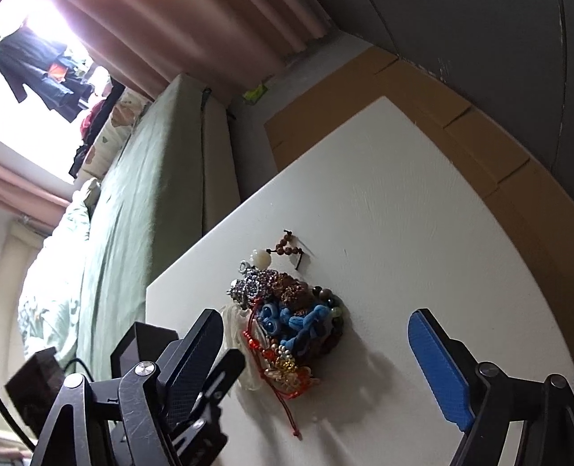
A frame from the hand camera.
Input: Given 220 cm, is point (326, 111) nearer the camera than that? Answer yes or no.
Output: yes
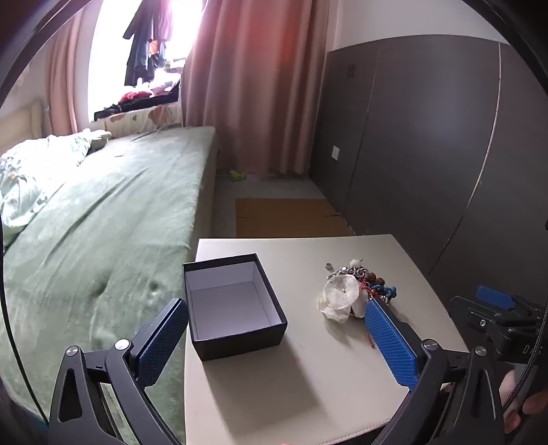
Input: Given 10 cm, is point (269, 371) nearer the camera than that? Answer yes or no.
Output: no
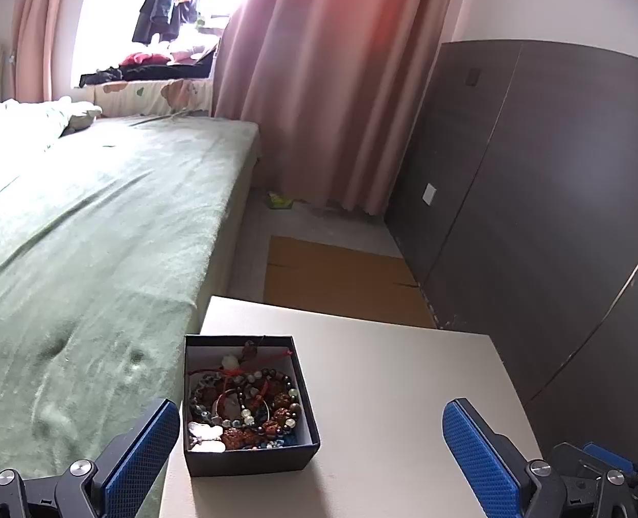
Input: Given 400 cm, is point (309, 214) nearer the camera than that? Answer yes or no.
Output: yes
